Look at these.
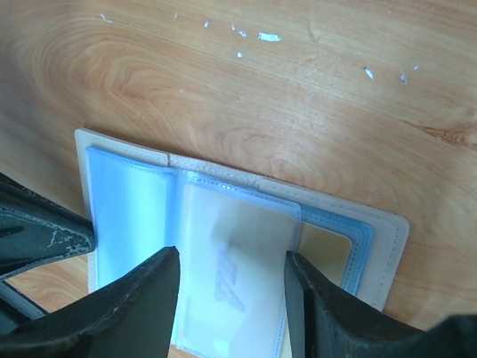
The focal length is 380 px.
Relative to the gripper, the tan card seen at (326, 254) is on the right.
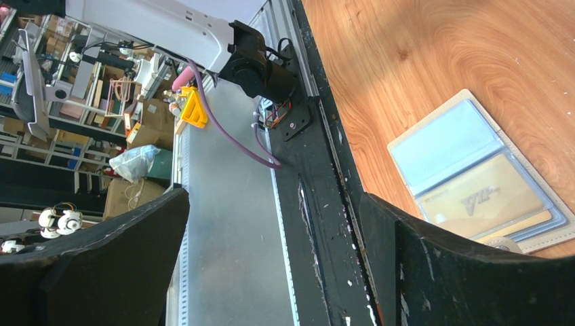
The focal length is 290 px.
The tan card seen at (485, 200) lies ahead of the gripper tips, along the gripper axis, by 2.3 inches.
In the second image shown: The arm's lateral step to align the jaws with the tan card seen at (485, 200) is 7.3 inches right.
